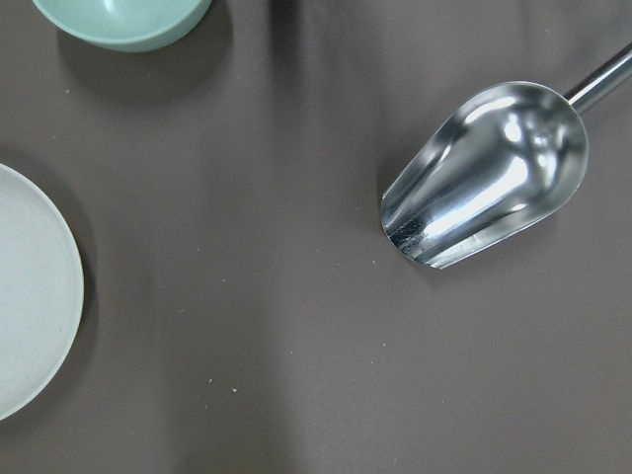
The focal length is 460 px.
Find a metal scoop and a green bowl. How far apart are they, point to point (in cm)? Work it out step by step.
Metal scoop: pixel (506, 162), depth ≈ 32.7 cm
Green bowl: pixel (119, 25), depth ≈ 34.6 cm
Gap across the image ≈ 30.5 cm
Depth gap = 34.6 − 32.7 = 1.9 cm
Distance = √(gap across the image² + depth gap²) = √(30.5² + 1.9²) = 30.6 cm
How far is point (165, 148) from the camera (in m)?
0.35
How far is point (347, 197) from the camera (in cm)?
35.1
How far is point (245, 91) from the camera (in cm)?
35.3
